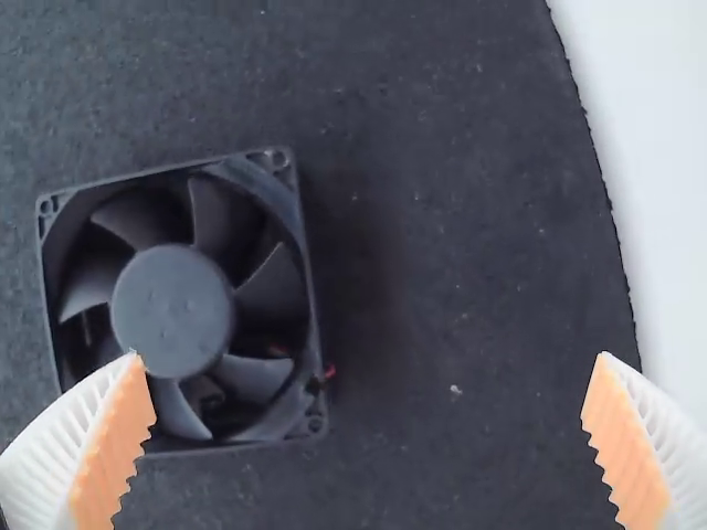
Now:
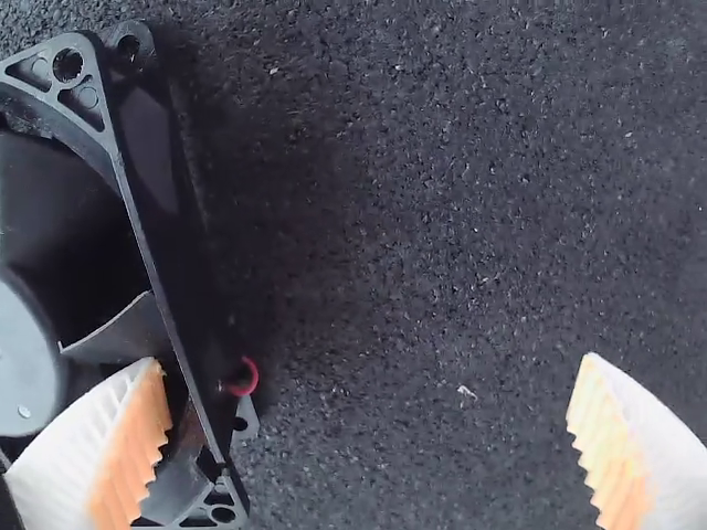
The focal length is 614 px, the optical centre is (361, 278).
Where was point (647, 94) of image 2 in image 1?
[551, 205]
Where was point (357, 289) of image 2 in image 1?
[392, 318]
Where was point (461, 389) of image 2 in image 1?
[452, 387]
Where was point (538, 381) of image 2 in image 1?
[499, 386]
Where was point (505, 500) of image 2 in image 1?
[486, 483]
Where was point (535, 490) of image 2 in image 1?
[506, 476]
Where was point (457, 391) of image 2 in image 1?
[450, 389]
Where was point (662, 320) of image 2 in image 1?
[578, 348]
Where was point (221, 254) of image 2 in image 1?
[317, 294]
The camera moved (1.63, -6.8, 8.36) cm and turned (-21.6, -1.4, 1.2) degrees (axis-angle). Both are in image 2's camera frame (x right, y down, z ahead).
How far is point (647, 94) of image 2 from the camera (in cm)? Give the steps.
In image 1: (551, 205)
Lens distortion: too large to triangulate
Depth by eye ≈ 10.7 cm
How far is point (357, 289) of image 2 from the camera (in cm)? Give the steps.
In image 1: (392, 318)
Lens distortion: small
With the camera's turn undone = (392, 318) rotated by (21.6, 1.4, -1.2) degrees = (407, 79)
Shift in y = 79 − 289 = -210 px
Pixels from centre = 79 − 278 = -199 px
Depth = (focal length × move down − pixels from centre × move ahead) ÷ shift = (614 × (-6.8) − (-199) × 8.36) ÷ (-210) = (-4175.2 − (-1663.64)) ÷ (-210) = -2511.56 ÷ (-210) = 12.0 cm
